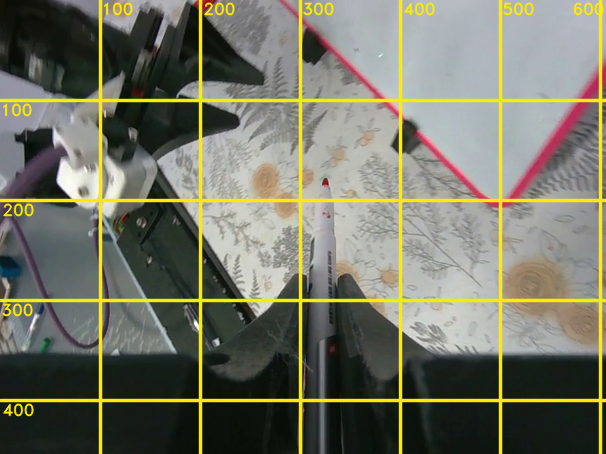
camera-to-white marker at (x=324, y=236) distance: 15.4 cm
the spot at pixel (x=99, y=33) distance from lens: 26.4 cm
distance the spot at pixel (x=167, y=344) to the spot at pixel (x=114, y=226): 21.2 cm
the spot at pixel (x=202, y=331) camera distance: 51.2 cm
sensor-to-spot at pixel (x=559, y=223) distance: 29.4 cm
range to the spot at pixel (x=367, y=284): 38.6 cm
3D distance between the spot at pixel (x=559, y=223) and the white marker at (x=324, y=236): 23.1 cm
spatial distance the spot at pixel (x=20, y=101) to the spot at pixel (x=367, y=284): 74.7 cm
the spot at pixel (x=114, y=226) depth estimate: 64.1 cm
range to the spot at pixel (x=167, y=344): 55.1 cm
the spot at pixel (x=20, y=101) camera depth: 77.0 cm
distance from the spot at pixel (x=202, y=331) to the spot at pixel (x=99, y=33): 35.3 cm
